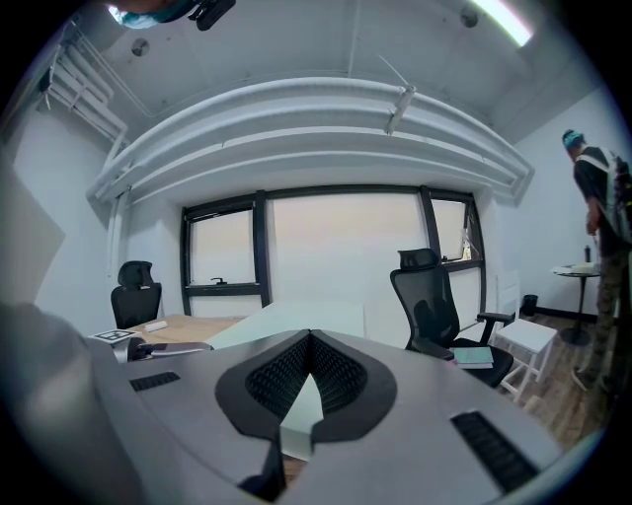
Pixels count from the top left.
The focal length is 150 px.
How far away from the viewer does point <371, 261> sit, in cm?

125.1 cm.

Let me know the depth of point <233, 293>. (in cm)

117.4 cm.

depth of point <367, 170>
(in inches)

41.1 in.

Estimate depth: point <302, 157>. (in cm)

101.0 cm.

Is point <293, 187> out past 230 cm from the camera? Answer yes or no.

No.

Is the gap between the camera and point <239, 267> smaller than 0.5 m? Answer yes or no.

No.

